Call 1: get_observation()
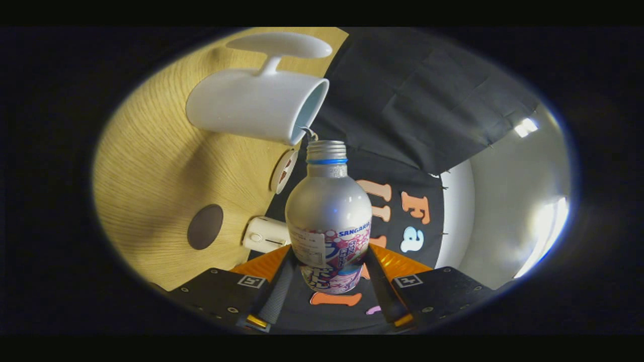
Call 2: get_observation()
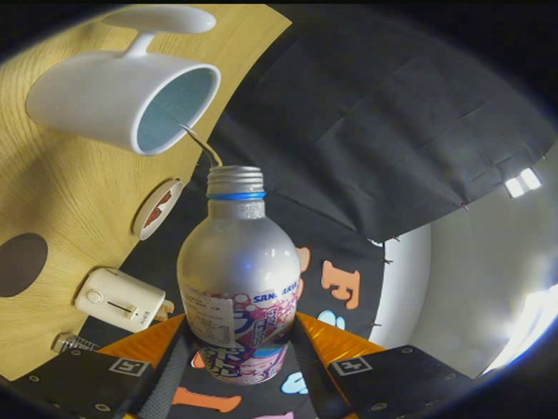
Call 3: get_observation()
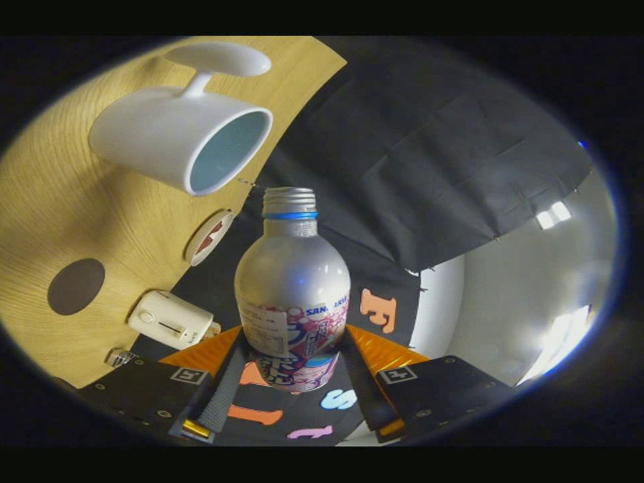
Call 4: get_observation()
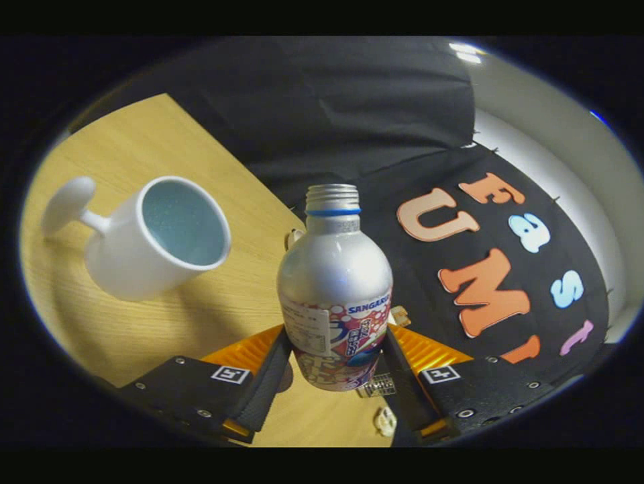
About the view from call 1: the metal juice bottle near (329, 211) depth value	10 centimetres
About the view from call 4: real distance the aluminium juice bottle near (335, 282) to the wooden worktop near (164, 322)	14 centimetres
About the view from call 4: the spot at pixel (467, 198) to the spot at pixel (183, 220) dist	104 centimetres
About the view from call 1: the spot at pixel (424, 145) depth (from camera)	88 centimetres
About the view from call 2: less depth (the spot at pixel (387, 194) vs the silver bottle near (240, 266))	The silver bottle near (240, 266)
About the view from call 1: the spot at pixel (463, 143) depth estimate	76 centimetres
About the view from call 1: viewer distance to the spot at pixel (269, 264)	10 centimetres
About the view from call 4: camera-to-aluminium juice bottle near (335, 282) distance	10 centimetres
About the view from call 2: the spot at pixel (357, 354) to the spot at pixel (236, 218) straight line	9 centimetres
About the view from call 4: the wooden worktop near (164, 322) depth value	13 centimetres
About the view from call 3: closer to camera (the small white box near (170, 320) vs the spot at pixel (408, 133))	The small white box near (170, 320)
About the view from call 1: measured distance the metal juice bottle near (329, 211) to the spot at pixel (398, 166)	108 centimetres
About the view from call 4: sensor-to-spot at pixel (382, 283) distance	11 centimetres
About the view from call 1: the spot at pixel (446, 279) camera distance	6 centimetres
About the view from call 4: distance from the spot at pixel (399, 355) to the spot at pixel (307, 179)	91 centimetres
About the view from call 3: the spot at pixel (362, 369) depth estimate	9 centimetres
